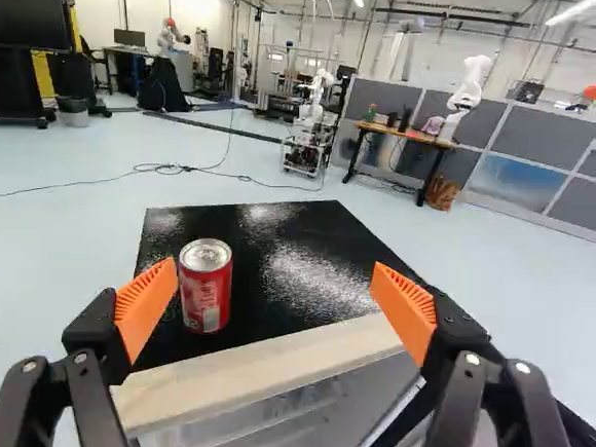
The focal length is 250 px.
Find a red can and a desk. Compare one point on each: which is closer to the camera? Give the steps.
Red can: at (207, 287), depth ≈ 29.8 cm
Desk: at (401, 134), depth ≈ 267.4 cm
Compare the depths: 29.8 < 267.4
Answer: red can
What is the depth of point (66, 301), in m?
1.131
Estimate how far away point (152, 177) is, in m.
2.395
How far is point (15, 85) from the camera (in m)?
2.905
